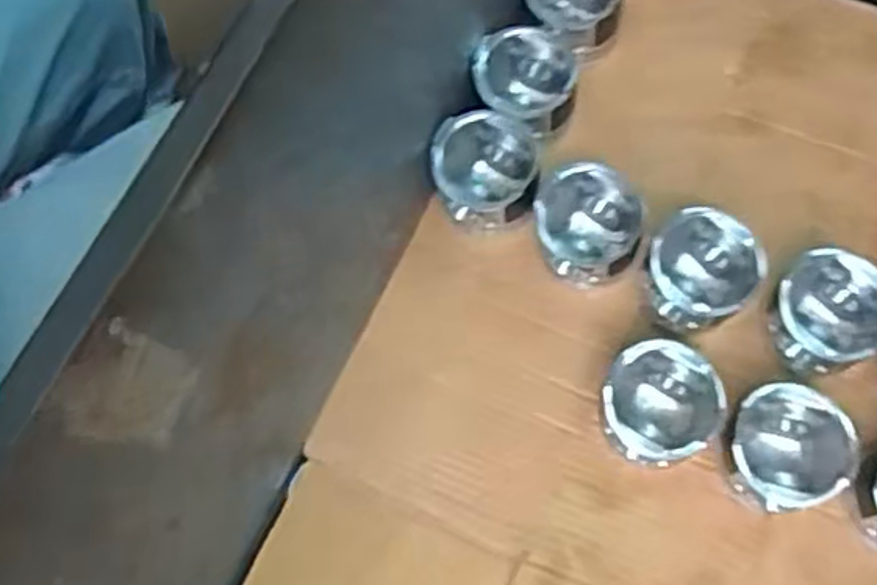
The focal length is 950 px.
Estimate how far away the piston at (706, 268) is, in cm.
72.4
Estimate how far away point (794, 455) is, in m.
0.644
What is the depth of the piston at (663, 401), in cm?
69.6
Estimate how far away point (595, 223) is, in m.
0.707
